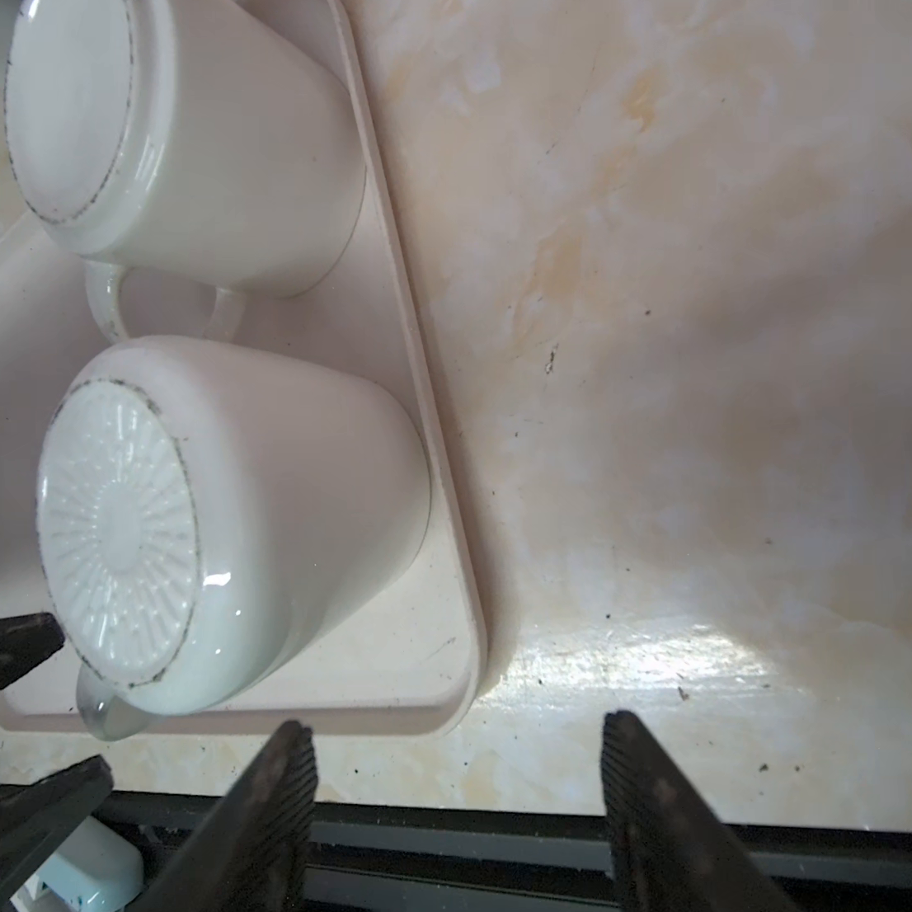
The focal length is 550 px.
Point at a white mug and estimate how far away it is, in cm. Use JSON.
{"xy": [185, 148], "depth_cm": 14.7}
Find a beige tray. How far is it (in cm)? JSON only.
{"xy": [388, 677], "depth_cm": 20.9}
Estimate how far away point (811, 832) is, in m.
0.145
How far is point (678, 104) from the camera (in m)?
0.154
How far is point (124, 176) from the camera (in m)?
0.145
